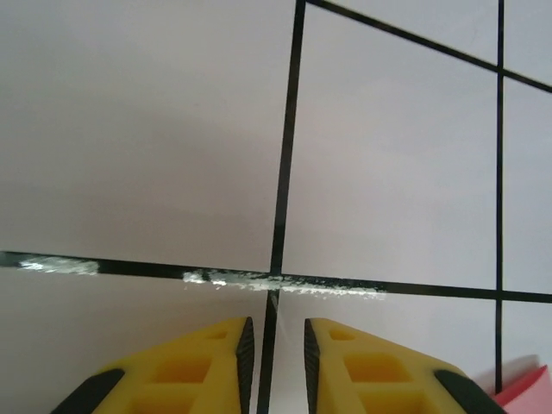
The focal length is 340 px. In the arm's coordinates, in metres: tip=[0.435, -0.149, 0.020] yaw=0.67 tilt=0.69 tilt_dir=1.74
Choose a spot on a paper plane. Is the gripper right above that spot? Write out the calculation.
Paper plane: pixel (528, 390)
Spot straight below the gripper: (263, 324)
Offset right in the image ≈ 0.113 m
Offset up in the image ≈ -0.033 m
Image right, in the arm's axes = (cos(yaw), sin(yaw)) = (cos(0.67), sin(0.67)) = (0.784, 0.621)
Image up, in the arm's axes = (-sin(yaw), cos(yaw)) = (-0.621, 0.784)
Move = offset right * image right + offset up * image up = 0.113 * (0.784, 0.621) + (-0.033) * (-0.621, 0.784) = (0.109, 0.044) m
Goal = tip + move = (0.435, -0.149) + (0.109, 0.044) = (0.544, -0.105) m
Distance to move = sqrt(0.109^2 + 0.044^2) = 0.118 m
Lined up (within 0.02 m)? 0.118 >= 0.02, so no
